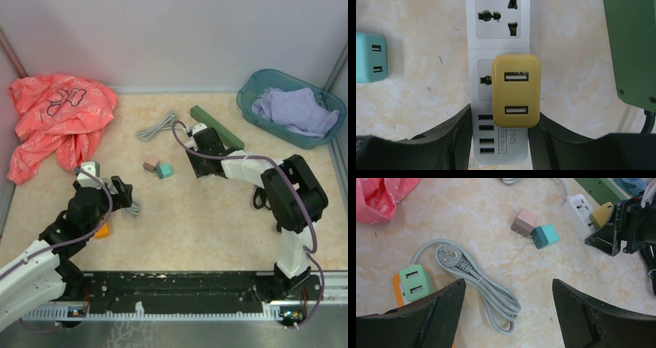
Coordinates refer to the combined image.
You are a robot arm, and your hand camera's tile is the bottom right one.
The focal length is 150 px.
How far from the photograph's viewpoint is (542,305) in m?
0.289

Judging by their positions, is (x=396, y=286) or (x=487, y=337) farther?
(x=487, y=337)

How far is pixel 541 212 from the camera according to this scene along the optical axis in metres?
0.361

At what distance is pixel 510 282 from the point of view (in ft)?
0.934

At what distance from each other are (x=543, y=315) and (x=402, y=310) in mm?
250

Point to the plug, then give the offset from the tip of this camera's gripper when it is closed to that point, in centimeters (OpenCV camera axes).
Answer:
(602, 213), offset (20.2, -12.4, 17.6)

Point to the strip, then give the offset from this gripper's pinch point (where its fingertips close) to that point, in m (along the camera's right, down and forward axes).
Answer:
[578,210], offset (0.165, -0.142, 0.206)

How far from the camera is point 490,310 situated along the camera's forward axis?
244mm

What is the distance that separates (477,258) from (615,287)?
1.066ft

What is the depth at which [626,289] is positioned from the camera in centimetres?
36.5

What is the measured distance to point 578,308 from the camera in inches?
3.70

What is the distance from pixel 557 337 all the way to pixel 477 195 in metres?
0.321

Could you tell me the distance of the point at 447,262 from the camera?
23.0 centimetres

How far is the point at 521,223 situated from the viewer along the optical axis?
11.84 inches

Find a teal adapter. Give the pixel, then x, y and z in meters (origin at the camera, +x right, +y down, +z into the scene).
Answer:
[545, 236], at (0.074, -0.053, 0.307)

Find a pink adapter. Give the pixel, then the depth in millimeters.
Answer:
[525,222], 304 millimeters

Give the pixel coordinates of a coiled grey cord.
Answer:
(479, 284)

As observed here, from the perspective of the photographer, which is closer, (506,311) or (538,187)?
(506,311)

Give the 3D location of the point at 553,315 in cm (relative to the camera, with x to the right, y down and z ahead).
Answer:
(8.6, 9.9, 29.0)

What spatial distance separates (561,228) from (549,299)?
0.573 feet

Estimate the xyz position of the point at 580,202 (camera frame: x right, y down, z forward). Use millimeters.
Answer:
(173, -147, 365)

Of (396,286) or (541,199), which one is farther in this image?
(541,199)
